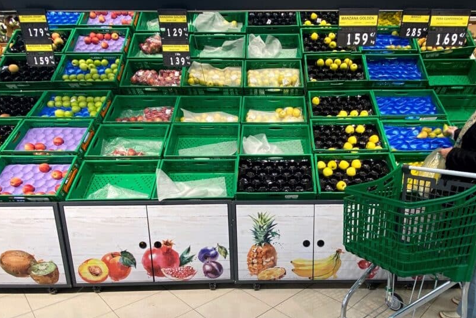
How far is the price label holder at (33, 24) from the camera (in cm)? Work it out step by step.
Edges: (19, 25), (48, 25)
Physical span ≈ 23.4 cm
Span in pixels = 48 - 19 = 29 px
Focal length ≈ 350 px
Distance = focal length * physical span / span in pixels = 350 * 23.4 / 29 = 282.4 cm
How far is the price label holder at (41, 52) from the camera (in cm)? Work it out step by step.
Edges: (25, 52), (53, 52)
Physical span ≈ 24.5 cm
Span in pixels = 53 - 25 = 28 px
Distance = focal length * physical span / span in pixels = 350 * 24.5 / 28 = 306.2 cm
